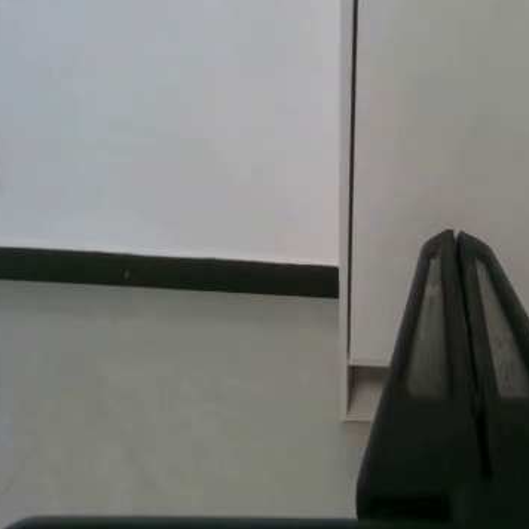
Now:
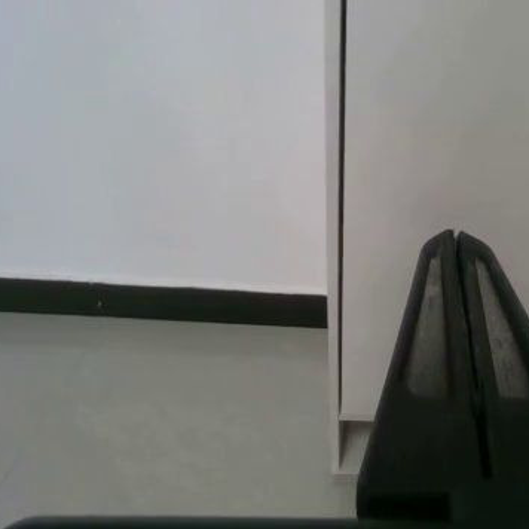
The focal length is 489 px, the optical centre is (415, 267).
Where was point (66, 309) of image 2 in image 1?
[96, 280]
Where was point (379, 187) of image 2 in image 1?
[386, 143]
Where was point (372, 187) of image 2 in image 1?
[380, 143]
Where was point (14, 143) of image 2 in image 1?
[56, 124]
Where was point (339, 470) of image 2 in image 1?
[347, 416]
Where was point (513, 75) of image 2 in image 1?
[494, 47]
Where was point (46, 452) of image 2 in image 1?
[86, 401]
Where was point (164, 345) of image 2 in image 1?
[186, 311]
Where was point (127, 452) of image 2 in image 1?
[157, 402]
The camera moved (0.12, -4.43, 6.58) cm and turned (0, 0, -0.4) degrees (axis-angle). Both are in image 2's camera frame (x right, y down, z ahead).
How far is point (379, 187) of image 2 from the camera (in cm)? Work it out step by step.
Match in image 1: (386, 143)
Lens distortion: small
With the camera's turn undone = (386, 143) rotated by (0, 0, 0.4) degrees = (387, 143)
Disparity in y = 143 - 187 = -44 px
Pixels from centre = 143 - 267 = -124 px
Depth = (focal length × move down - pixels from centre × move ahead) / disparity = (489 × (-4.43) - (-124) × 6.58) / (-44) = (-2166.27 - (-815.92)) / (-44) = -1350.35 / (-44) = 30.7 cm
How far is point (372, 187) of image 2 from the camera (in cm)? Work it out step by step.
Match in image 1: (380, 143)
Lens distortion: small
With the camera's turn undone = (380, 143) rotated by (0, 0, 0.4) degrees = (381, 143)
Disparity in y = 143 - 187 = -44 px
Pixels from centre = 143 - 267 = -124 px
Depth = (focal length × move down - pixels from centre × move ahead) / disparity = (489 × (-4.43) - (-124) × 6.58) / (-44) = (-2166.27 - (-815.92)) / (-44) = -1350.35 / (-44) = 30.7 cm
